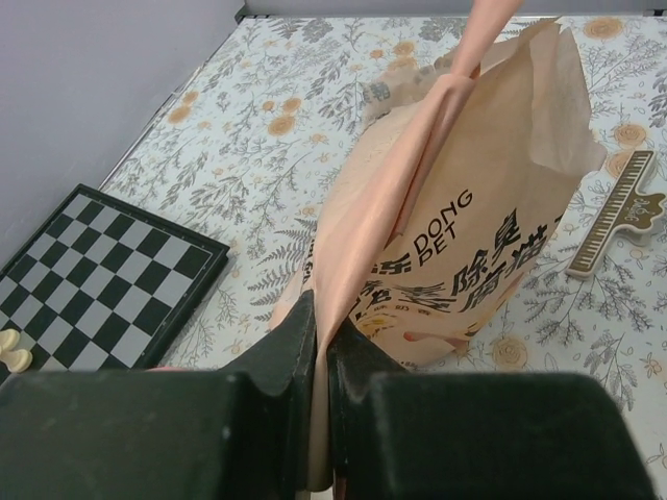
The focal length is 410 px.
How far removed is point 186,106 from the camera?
0.660 meters

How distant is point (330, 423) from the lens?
0.084m

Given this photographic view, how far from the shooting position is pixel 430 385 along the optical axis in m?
0.034

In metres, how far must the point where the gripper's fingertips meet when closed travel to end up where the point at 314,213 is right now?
0.321

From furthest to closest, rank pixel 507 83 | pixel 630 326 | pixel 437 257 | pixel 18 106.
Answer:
pixel 18 106 → pixel 630 326 → pixel 437 257 → pixel 507 83

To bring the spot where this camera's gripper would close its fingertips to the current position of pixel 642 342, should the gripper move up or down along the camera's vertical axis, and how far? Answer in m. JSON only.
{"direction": "down", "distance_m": 0.049}

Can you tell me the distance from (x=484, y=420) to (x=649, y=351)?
0.360m

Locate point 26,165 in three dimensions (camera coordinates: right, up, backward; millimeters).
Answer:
(-407, 121, -550)

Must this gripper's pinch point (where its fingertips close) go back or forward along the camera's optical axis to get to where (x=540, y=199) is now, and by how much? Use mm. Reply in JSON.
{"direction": "forward", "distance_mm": 34}

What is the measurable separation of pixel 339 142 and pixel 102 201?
1.100ft

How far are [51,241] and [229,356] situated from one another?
1.107 ft

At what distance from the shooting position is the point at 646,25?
1.523ft

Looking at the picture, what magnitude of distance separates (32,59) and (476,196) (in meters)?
0.621

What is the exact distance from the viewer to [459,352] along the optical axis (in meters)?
0.341

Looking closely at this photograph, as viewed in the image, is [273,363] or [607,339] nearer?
[273,363]

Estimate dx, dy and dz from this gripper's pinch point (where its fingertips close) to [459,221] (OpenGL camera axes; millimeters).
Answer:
(54, 31, -12)

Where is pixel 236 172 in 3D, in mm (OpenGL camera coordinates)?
(-118, 108, -541)

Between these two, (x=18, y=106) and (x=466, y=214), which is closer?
(x=466, y=214)

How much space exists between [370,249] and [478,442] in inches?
2.95

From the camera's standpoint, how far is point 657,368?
0.967 feet

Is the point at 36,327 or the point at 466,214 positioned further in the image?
the point at 36,327

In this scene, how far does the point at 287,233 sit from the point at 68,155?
37.9 centimetres

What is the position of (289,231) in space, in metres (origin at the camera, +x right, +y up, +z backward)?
(-0.041, 0.025, -0.462)

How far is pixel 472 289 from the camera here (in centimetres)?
20.2

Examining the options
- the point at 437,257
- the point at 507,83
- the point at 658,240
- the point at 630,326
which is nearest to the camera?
the point at 507,83

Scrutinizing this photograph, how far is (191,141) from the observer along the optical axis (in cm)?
60.6

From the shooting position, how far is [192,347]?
0.421 metres
